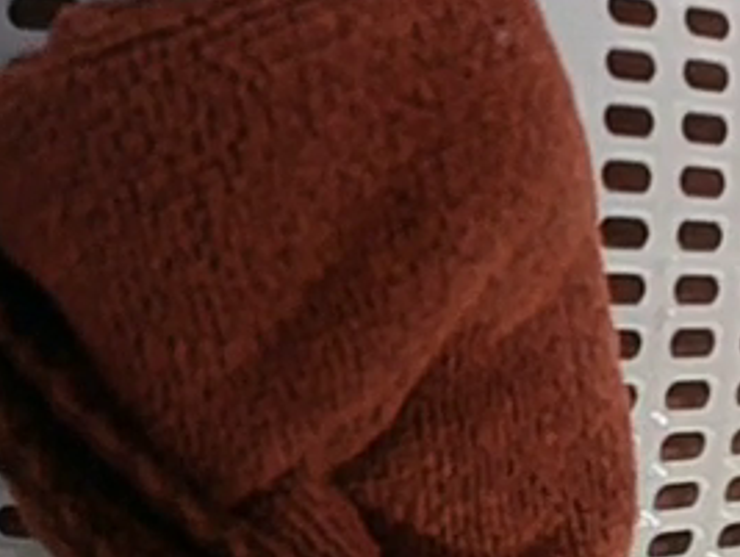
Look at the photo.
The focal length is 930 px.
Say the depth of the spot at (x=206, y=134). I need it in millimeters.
75 mm

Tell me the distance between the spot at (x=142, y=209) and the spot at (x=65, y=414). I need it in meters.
0.019 m

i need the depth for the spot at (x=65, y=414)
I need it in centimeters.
7.6 cm

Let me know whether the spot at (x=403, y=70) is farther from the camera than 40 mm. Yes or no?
Yes

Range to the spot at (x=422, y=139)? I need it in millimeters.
80 mm

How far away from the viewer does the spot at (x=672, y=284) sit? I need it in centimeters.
15.8 cm

